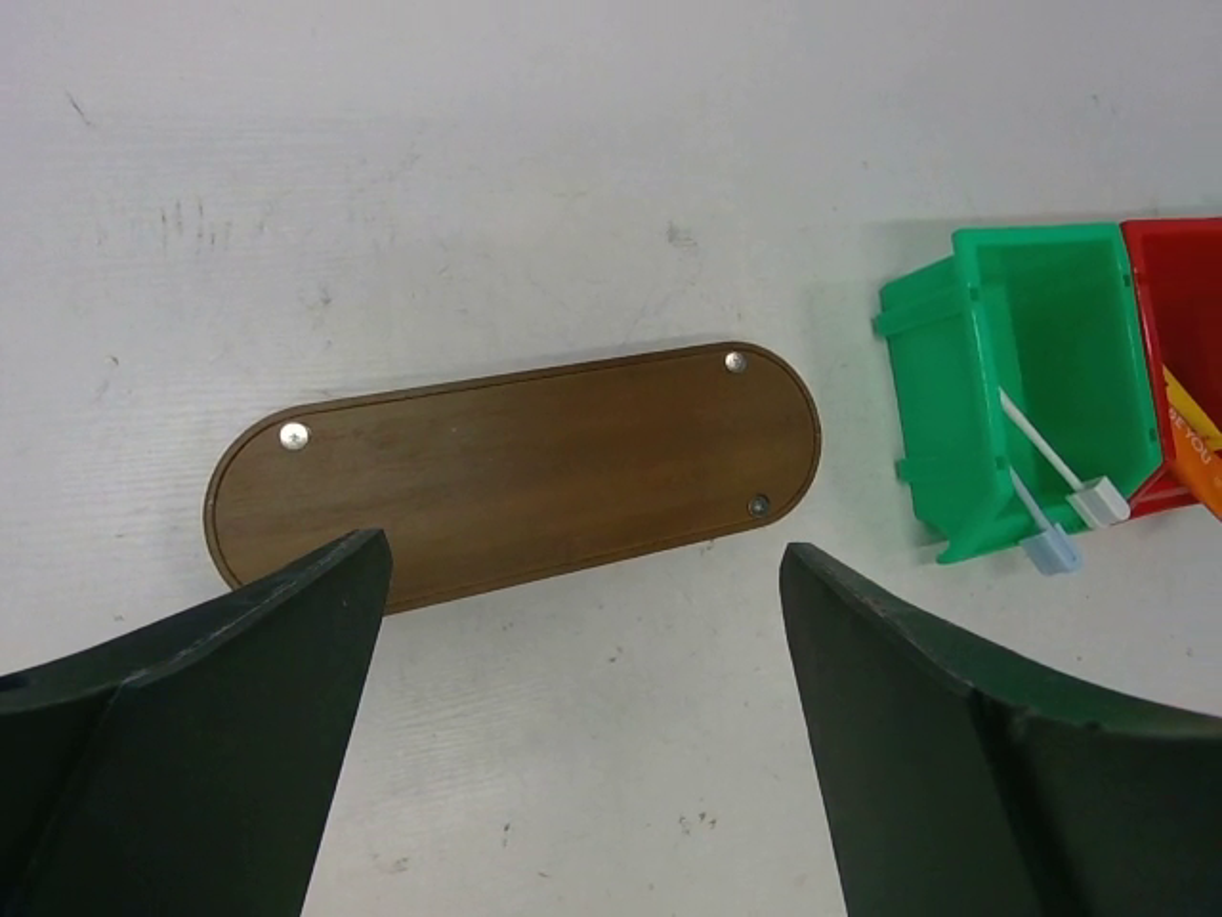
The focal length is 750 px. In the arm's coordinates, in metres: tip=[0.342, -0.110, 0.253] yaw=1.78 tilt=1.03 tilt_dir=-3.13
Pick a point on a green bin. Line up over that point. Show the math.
Green bin: at (1028, 314)
Spot straight below the gripper: (456, 549)
Error right in the image ≈ 0.356 m
Error up in the image ≈ 0.154 m
Image right, in the arm's axes = (cos(yaw), sin(yaw)) = (cos(1.78), sin(1.78)) = (-0.208, 0.978)
Image up, in the arm's axes = (-sin(yaw), cos(yaw)) = (-0.978, -0.208)
Move = error right × image right + error up × image up = 0.356 × (-0.208, 0.978) + 0.154 × (-0.978, -0.208) = (-0.225, 0.316) m
Goal = tip + move = (0.342, -0.110) + (-0.225, 0.316) = (0.117, 0.206) m
Distance to move = √((-0.225)² + 0.316²) = 0.388 m
Lined up already (within 0.02 m)? 0.388 ≥ 0.02, so no
